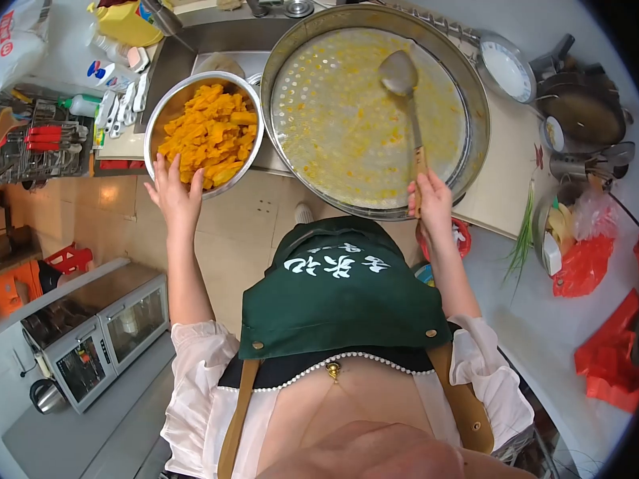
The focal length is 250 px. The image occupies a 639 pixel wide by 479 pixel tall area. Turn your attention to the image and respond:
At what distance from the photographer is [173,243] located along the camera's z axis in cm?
34.8

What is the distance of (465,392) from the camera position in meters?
0.168

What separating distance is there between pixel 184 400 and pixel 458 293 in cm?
40.4

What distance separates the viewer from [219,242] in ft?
4.612

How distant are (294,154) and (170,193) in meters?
0.295

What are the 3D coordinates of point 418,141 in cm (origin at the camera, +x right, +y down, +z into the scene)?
(18.5, -18.0, 39.9)

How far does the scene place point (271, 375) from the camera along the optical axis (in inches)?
8.52

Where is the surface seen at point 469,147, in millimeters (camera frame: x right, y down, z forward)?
(385, -232, 504)

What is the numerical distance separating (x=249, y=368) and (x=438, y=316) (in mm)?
209

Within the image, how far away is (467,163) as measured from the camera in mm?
507

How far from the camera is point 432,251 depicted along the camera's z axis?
0.370 meters

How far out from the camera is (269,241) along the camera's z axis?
55.53 inches

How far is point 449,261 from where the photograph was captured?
1.133ft

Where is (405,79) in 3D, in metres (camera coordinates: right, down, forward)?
(0.186, -0.332, 0.407)

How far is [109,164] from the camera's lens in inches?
40.67

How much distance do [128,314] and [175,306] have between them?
1297mm

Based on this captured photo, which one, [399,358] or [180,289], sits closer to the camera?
[399,358]

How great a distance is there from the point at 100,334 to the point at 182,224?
1.119m

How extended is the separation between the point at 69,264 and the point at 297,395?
2601 millimetres
